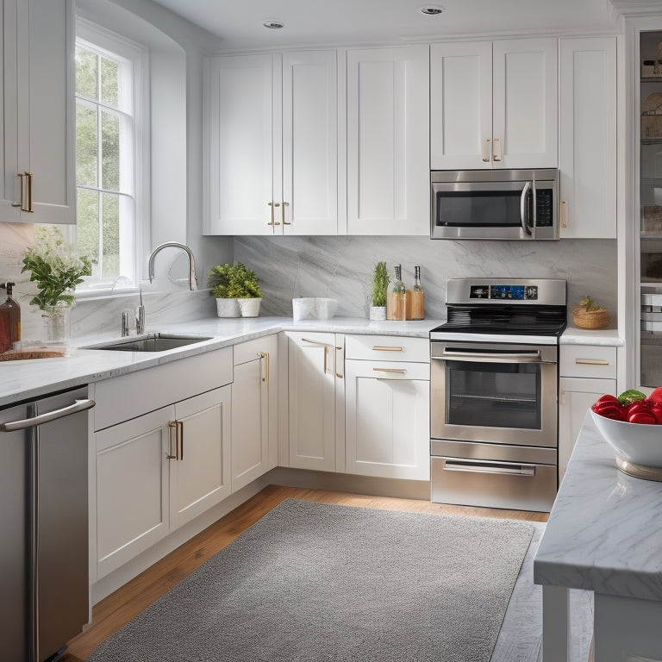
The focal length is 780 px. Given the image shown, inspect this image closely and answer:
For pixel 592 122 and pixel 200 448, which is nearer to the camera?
pixel 200 448

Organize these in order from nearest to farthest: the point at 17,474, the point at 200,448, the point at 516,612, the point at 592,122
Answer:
the point at 17,474 → the point at 516,612 → the point at 200,448 → the point at 592,122

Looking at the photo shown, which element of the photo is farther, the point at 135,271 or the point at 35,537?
the point at 135,271

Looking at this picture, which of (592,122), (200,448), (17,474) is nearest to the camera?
(17,474)

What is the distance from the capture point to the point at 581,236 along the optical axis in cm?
398

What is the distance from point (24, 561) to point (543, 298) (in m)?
3.04

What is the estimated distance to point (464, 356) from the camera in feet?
12.6

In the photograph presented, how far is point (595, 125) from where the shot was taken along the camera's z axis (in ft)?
12.9

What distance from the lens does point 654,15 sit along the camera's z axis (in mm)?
3609

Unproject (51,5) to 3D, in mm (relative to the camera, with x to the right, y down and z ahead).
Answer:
(-1021, -1188, 2834)

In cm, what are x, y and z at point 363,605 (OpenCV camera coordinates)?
(12, 99, 281)

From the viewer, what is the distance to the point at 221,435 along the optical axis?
352 cm

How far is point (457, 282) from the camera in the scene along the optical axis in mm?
4434

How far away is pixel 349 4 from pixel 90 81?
1327 mm

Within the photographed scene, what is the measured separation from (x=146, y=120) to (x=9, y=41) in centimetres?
167

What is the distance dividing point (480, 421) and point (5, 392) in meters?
2.43

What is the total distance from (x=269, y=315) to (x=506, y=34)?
2.10 metres

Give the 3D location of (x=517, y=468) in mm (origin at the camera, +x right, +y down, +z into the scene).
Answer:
(927, 683, 3855)

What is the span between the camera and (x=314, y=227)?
439 cm

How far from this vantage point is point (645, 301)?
146 inches

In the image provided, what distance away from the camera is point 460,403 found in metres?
3.92

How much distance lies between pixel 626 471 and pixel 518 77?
9.62 feet

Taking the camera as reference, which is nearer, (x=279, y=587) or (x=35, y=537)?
(x=35, y=537)
